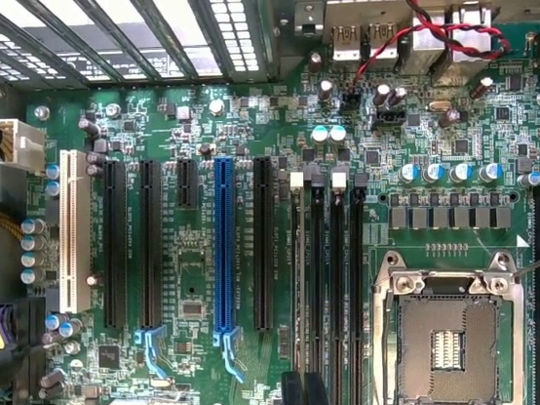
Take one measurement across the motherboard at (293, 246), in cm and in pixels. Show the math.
Real span ≈ 27.1 cm
Endpoints: (28, 250), (534, 243)
Apparent span = √((534 - 28)² + (250 - 243)²) = 506 px
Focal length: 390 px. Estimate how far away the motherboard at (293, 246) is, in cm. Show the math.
Distance from the camera = focal length × real span / apparent span = 390 × 27.1 / 506 = 20.9 cm
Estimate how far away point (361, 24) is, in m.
0.18
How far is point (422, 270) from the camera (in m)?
0.20
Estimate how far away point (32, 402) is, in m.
0.21
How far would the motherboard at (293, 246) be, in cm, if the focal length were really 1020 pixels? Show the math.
Distance from the camera = focal length × real span / apparent span = 1020 × 27.1 / 506 = 54.6 cm
